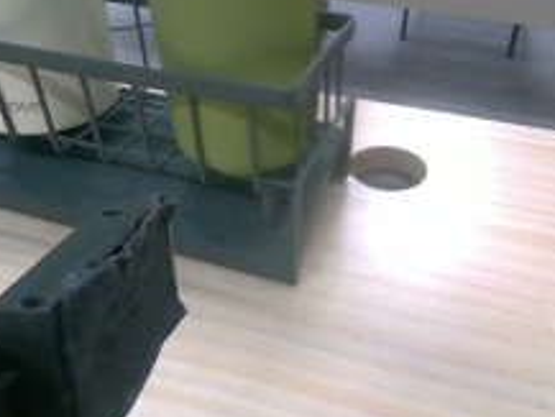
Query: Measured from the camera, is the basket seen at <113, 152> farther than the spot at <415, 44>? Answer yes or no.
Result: No
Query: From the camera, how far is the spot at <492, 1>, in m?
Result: 1.389
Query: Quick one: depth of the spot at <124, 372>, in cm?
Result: 8.4
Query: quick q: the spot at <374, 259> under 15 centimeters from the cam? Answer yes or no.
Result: No
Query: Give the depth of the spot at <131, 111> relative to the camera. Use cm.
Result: 34.2
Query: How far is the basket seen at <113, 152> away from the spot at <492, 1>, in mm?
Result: 1353
